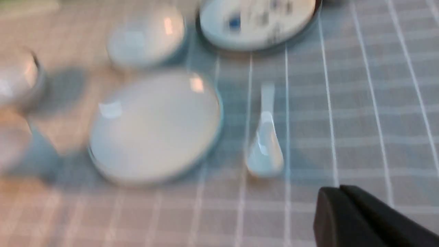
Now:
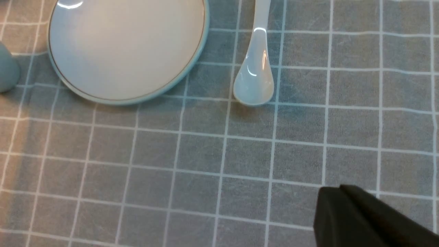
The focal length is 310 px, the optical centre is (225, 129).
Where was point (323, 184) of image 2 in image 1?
hidden
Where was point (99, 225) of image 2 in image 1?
out of view
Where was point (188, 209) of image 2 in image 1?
out of view
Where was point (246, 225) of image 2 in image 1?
out of view
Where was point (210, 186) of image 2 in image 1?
out of view
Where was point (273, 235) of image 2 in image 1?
out of view
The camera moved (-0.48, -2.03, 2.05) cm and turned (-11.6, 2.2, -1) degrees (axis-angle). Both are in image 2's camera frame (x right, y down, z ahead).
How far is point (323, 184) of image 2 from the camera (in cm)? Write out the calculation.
Match in image 1: hidden, so can't triangulate
Depth ≈ 29.4 cm
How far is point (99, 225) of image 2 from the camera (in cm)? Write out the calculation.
Match in image 1: out of view, so can't triangulate
Depth ≈ 31.6 cm
